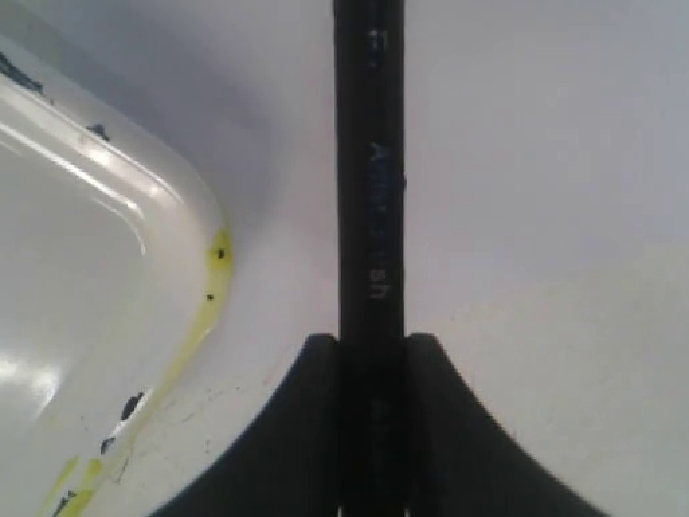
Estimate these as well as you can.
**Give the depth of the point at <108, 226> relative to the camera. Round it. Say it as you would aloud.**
fifteen centimetres

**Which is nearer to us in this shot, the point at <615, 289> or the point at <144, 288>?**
the point at <144, 288>

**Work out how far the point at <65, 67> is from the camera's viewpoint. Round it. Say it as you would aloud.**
fourteen centimetres

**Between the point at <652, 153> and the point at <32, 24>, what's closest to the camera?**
the point at <32, 24>

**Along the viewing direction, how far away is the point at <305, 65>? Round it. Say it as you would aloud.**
fifteen centimetres

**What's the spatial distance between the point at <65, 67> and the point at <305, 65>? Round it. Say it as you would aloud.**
five centimetres

